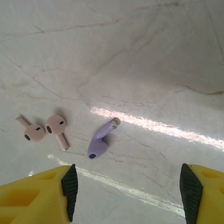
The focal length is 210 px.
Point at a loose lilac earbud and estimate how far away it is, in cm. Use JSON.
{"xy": [100, 140], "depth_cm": 15.4}
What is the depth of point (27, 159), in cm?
20.5
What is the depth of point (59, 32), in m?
0.146
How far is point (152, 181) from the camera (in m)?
0.154
